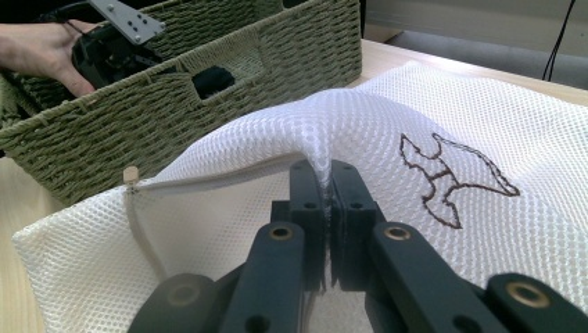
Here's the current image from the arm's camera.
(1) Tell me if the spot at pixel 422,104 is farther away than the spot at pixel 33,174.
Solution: Yes.
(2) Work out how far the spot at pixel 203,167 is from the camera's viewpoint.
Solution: From the lens, the spot at pixel 203,167 is about 16.2 cm away.
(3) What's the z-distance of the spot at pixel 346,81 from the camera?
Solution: The z-distance from the camera to the spot at pixel 346,81 is 40.4 cm.
